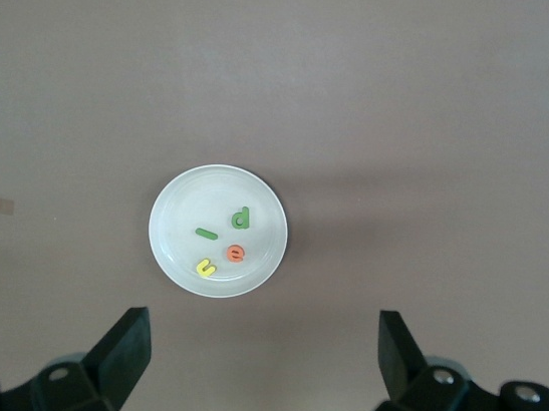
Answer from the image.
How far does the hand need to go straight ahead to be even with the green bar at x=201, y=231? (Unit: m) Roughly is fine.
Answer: 0.41 m
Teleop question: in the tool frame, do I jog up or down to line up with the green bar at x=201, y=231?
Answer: Down
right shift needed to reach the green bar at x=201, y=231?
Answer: Nope
